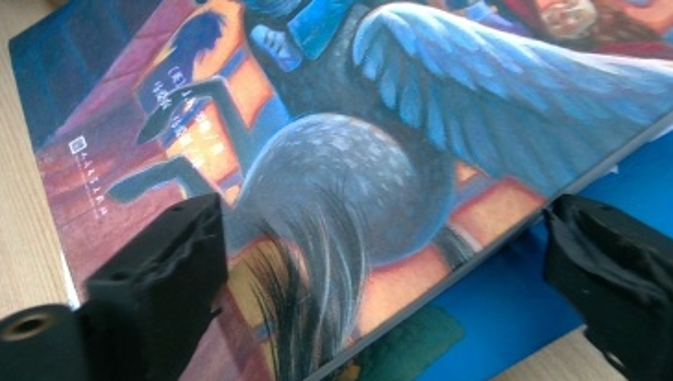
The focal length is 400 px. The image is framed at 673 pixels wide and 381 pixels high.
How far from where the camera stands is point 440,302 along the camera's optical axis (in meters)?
0.103

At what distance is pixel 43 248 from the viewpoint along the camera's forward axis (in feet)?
0.580

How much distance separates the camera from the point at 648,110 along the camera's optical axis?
3.30 inches

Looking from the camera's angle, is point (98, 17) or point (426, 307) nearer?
point (426, 307)

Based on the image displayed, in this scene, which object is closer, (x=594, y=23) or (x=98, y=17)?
(x=594, y=23)

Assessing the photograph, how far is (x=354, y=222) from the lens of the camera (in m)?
0.098

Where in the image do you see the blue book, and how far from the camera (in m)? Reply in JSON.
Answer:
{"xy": [660, 185], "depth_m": 0.099}

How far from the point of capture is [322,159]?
0.107 m

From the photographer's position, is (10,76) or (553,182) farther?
(10,76)

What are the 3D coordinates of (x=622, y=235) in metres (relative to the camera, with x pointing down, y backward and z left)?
(0.007, -0.064, -0.047)

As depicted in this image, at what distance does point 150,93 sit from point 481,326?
11.9 cm

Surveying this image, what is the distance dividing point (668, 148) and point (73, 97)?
180 mm

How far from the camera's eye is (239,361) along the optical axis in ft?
0.302

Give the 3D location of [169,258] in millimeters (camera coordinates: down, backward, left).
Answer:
(11, -69, 28)

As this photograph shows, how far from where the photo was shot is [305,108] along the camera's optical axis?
0.374ft

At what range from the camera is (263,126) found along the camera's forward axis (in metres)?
0.115

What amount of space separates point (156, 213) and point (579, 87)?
0.109 m

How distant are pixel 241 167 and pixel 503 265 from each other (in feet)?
0.244
